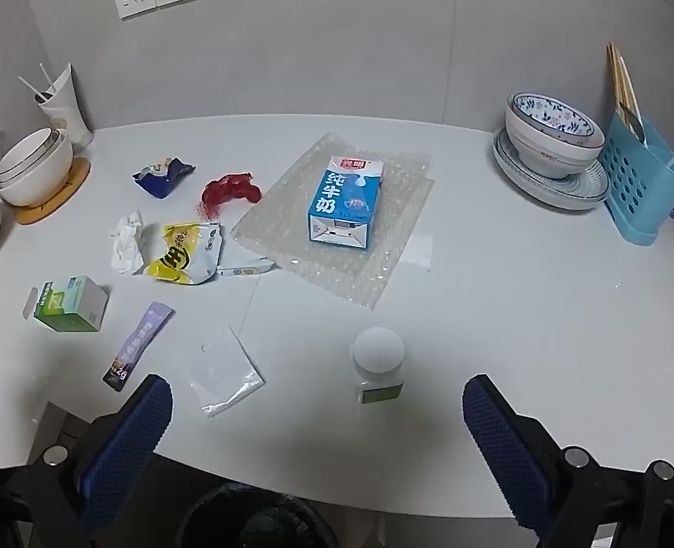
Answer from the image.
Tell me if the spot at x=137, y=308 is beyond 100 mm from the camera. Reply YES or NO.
YES
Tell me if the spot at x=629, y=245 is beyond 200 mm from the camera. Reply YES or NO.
YES
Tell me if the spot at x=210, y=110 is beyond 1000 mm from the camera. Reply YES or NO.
NO
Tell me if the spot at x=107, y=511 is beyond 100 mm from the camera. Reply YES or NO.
NO
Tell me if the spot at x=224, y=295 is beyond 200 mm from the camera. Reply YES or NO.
YES
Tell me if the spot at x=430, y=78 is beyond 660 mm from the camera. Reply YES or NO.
NO
